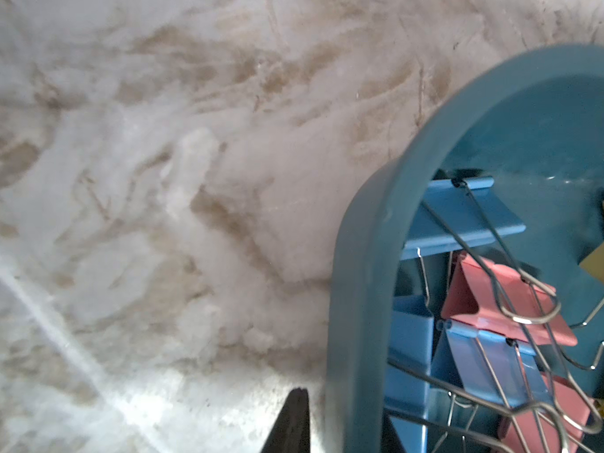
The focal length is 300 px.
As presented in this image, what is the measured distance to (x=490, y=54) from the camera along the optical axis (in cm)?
12.1

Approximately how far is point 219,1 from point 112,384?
126 millimetres

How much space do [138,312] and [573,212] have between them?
0.629 ft

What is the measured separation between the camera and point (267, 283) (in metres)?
0.11

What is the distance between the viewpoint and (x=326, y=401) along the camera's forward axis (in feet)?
0.39

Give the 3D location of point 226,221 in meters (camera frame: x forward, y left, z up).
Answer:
(0.111, 0.026, 0.001)

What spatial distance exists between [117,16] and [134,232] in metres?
0.06

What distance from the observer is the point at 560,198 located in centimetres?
13.1

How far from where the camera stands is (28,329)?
105mm

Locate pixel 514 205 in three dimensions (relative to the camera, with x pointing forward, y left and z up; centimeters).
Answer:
(12.9, -9.9, 0.9)

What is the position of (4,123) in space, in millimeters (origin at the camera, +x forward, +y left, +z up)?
(100, 87, 29)

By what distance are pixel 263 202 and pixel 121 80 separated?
0.186 ft

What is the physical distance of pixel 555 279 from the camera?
13.2cm

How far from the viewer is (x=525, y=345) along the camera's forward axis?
112 mm

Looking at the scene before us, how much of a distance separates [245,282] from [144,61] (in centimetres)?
7.6

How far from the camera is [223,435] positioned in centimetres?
11.6

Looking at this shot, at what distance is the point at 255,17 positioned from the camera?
4.24 inches
